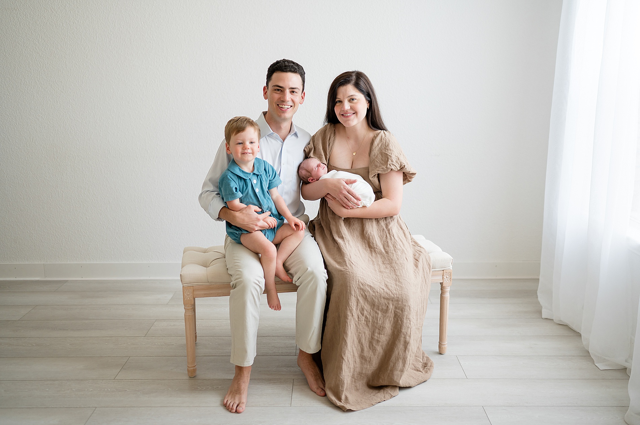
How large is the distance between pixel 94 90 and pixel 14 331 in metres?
1.43

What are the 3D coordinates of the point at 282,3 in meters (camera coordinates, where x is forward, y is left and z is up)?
(2.83, 0.22, 1.23)

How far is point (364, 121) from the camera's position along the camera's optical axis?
6.98 ft

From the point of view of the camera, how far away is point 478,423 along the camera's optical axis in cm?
167

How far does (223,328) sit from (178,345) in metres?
0.26

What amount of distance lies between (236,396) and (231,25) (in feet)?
6.86

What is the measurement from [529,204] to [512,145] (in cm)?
40

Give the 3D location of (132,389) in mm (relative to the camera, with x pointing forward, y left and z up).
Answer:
(1878, 734, -693)

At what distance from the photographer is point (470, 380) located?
1.94 meters

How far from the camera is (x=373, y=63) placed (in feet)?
9.53

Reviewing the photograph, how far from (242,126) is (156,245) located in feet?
5.15

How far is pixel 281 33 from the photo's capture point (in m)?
2.86

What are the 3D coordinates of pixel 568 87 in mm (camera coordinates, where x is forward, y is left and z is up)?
(2443, -1265, 635)

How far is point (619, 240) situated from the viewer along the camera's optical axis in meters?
2.04

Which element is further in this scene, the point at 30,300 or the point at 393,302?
the point at 30,300

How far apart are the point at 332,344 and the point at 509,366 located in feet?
2.59

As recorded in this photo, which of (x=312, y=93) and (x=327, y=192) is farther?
(x=312, y=93)

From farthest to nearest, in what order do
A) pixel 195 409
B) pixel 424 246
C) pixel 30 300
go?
pixel 30 300 → pixel 424 246 → pixel 195 409

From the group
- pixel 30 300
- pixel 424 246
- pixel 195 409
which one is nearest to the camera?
pixel 195 409

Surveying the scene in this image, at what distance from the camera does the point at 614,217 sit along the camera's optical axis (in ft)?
6.73

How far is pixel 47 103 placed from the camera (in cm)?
290

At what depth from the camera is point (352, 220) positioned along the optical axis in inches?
80.9

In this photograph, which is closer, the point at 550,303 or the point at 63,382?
the point at 63,382
